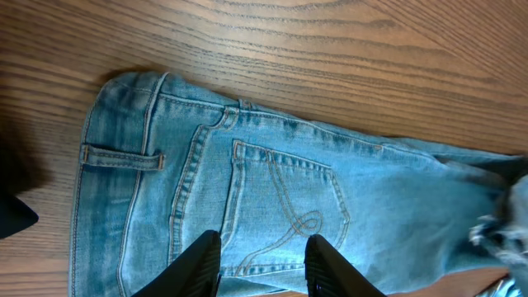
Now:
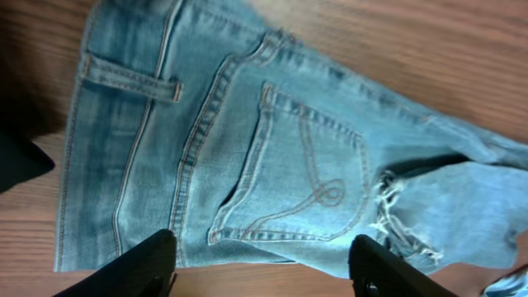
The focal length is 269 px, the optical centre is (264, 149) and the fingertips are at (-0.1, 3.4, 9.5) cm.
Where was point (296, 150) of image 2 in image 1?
[269, 191]
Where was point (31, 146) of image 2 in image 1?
[16, 201]
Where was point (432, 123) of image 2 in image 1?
[387, 149]
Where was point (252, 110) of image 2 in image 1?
[225, 165]
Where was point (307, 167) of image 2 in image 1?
[282, 204]
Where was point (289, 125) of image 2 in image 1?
[260, 172]
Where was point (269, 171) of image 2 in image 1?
[248, 213]
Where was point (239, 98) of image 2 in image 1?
[213, 157]
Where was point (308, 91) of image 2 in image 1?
[271, 141]
